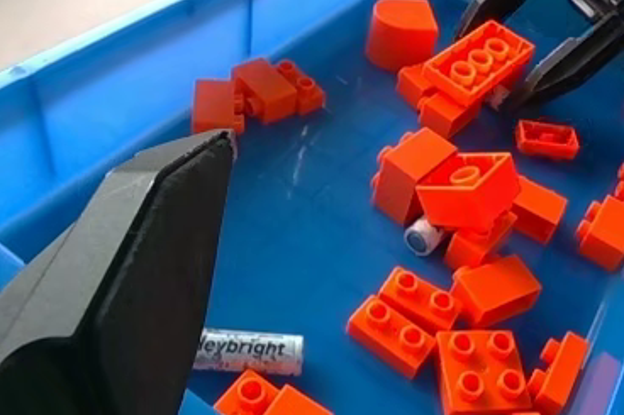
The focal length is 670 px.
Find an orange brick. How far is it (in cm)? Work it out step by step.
Location: (495, 292)
Endpoints: (486, 264), (508, 317)
Size in the image = sqrt((508 - 486)^2 + (317 - 264)^2) = 57 px
Physical size ≈ 2.1 cm
Depth = focal length * physical size / size in the image = 670 * 2.1 / 57 = 24.7 cm
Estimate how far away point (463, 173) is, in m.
0.272
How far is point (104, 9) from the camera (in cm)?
34.9
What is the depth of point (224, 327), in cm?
23.2
